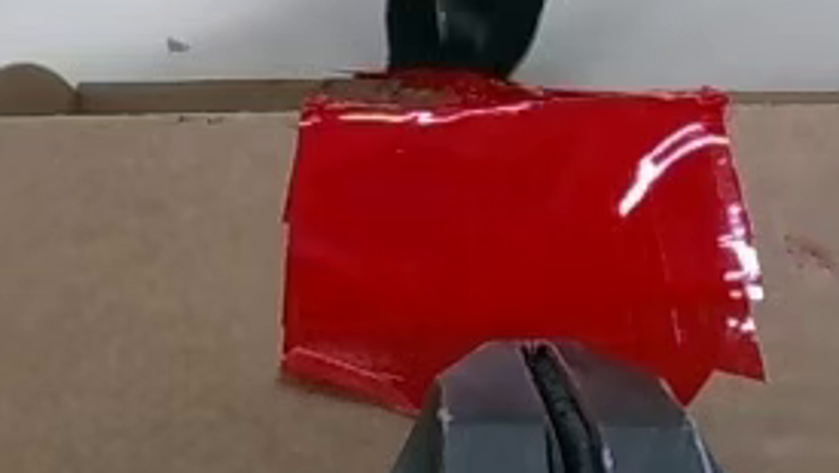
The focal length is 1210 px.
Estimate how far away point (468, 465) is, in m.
0.077
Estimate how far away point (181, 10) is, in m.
0.245
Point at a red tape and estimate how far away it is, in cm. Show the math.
Pixel: (514, 236)
Endpoints: (285, 244), (755, 244)
Apparent size = 755 - 285 = 470 px
True size ≈ 4.9 cm
Distance = focal length × true size / apparent size = 1210 × 4.9 / 470 = 12.6 cm
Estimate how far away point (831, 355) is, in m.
0.116
